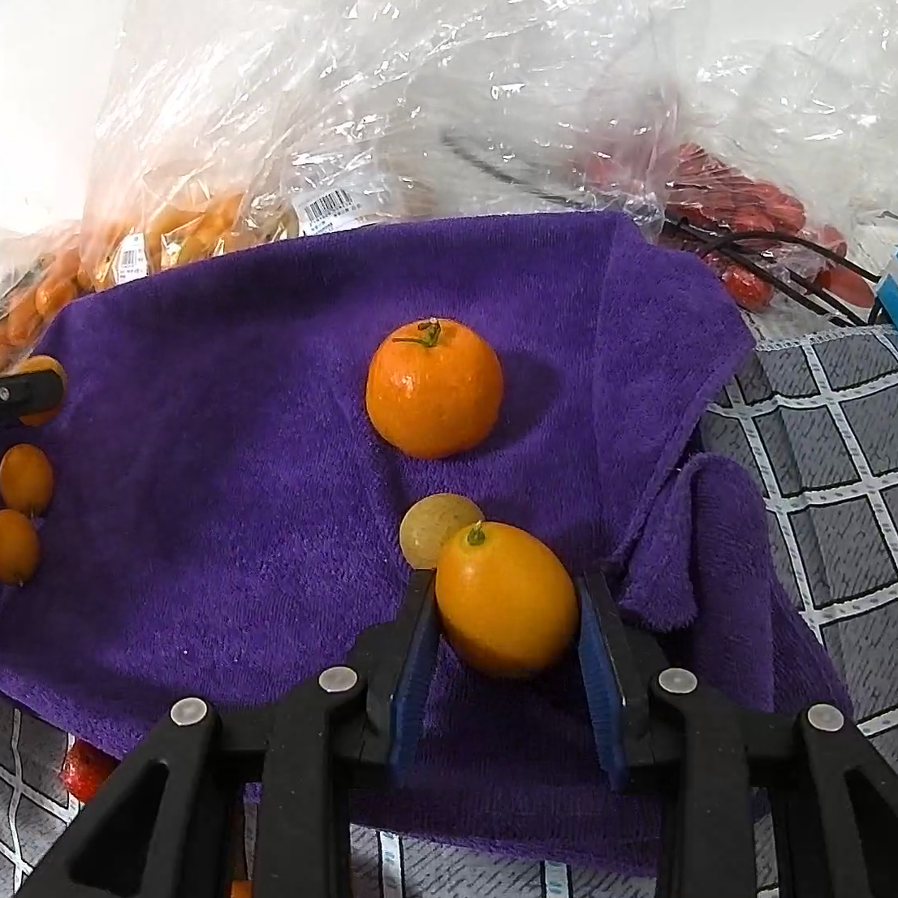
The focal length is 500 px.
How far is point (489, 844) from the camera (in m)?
0.093
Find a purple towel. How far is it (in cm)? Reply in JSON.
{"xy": [220, 528], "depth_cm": 15.1}
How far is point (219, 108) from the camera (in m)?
0.206
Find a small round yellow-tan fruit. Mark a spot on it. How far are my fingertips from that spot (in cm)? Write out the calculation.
Where the fingertips would meet: at (511, 597), depth ~ 12.9 cm
Small round yellow-tan fruit: at (437, 516), depth ~ 12.6 cm
Forward = object depth - fingertip depth = 12.6 - 12.9 = -0.3 cm
Right of the fingertips ~ -1.9 cm
Down from the fingertips ~ -2.2 cm
Straight-line distance = sqrt(forward**2 + right**2 + down**2) = sqrt((-0.3)**2 + (-1.9)**2 + (-2.2)**2) = 2.9 cm
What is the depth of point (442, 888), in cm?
8.9
